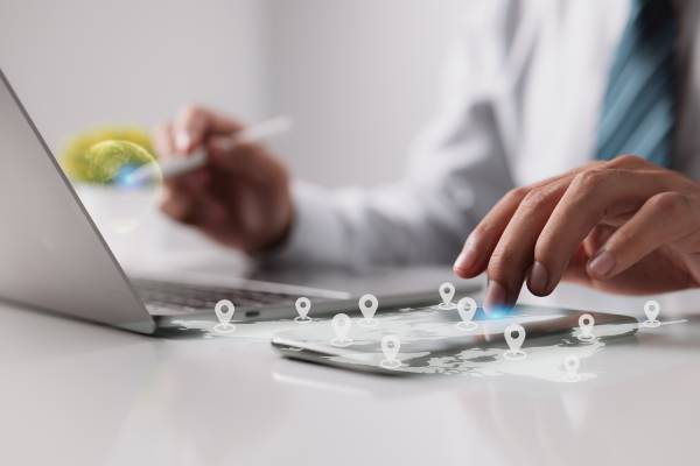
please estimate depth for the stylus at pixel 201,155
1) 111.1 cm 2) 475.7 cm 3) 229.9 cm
1
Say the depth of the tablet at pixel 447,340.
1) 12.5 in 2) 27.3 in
2
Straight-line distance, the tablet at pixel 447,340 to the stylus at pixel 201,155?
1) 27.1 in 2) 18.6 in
2
